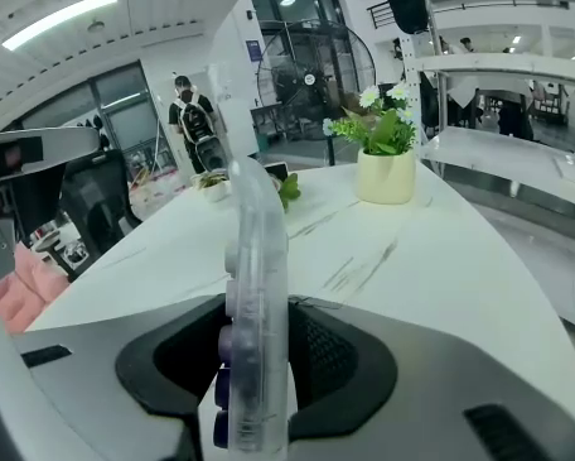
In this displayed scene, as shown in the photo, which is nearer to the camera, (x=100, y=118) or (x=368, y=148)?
(x=368, y=148)

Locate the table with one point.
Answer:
[447,282]

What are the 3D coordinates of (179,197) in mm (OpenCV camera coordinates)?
(-333, -96, 524)

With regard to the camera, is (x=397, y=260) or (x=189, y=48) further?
(x=189, y=48)

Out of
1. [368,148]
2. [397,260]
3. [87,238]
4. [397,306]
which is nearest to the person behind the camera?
[397,306]

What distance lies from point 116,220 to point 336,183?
1.10 metres

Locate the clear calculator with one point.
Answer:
(255, 231)

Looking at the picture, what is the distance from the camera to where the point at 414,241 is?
221mm

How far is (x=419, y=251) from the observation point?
20.7 centimetres

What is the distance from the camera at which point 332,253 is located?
23.6 cm

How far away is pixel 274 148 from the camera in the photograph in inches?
124.29

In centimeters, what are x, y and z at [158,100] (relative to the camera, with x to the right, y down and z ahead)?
(-187.3, -188.7, 199.5)

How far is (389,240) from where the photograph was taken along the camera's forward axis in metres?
0.23

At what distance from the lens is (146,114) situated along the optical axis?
2.35 meters

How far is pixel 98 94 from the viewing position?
171.5 cm

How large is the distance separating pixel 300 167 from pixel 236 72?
7.848ft

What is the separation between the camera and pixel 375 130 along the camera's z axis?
0.838 ft

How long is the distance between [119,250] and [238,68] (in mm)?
3863

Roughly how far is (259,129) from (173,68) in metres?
1.90
